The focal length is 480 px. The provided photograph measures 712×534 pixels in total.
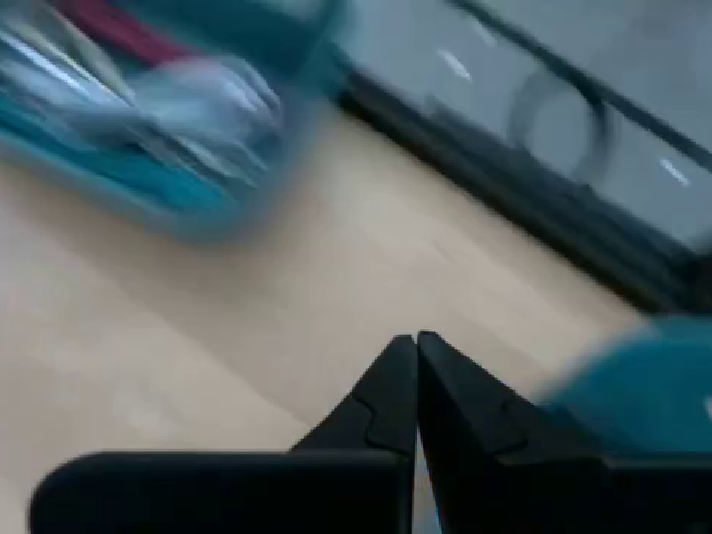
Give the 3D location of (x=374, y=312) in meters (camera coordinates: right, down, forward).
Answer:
(0.010, 0.024, 0.249)

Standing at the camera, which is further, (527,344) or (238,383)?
(527,344)

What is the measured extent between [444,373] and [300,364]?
162 millimetres

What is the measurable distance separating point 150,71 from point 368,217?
14.3 centimetres

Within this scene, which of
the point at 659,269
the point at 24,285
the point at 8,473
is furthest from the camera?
the point at 659,269

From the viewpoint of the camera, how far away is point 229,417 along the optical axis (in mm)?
223

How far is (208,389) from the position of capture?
0.743 ft

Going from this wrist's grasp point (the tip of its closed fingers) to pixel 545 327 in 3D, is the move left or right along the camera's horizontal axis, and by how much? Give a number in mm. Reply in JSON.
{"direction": "right", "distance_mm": 90}

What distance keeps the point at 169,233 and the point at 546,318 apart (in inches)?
7.81

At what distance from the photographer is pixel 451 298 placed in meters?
0.256

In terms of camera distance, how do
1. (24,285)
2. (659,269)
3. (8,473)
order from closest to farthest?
(8,473)
(24,285)
(659,269)

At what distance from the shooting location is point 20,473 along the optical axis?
0.673ft

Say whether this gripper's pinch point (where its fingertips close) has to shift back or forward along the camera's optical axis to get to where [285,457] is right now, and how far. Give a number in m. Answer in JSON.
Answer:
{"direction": "back", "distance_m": 0.073}

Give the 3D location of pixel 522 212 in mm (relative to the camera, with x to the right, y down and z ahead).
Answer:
(93, -30, 265)

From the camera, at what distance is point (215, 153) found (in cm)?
23.6

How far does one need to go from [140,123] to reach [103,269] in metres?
0.073

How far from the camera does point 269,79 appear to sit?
27.4 centimetres

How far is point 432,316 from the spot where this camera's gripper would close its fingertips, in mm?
146

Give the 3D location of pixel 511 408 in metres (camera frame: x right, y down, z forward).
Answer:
(0.022, 0.020, 0.068)

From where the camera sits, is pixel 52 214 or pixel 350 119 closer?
pixel 52 214

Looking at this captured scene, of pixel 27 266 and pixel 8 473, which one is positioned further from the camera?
pixel 27 266

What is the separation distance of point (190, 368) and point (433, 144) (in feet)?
0.564

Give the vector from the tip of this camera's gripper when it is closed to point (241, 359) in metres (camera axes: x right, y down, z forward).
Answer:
(-0.068, 0.025, 0.124)

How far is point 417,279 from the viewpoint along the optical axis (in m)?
0.258

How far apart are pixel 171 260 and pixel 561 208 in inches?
8.28

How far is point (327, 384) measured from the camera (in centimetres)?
23.4

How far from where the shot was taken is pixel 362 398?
0.072 meters
